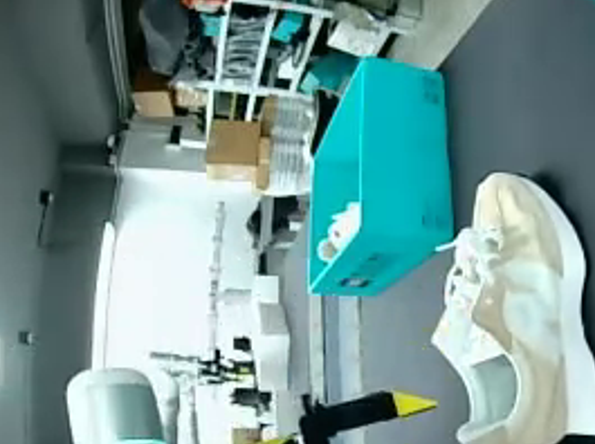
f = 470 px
Q1. Guess how far point 369,162 is from the lens.
A1. 65cm or so.

Q2. Does point 122,137 fall at a range of less than 1000cm from the camera? True or false?
A2. true

Q3. Would you say point 218,247 is behind the shoe at 528,315, depth-wise, from the camera's view? True or false?
A3. true

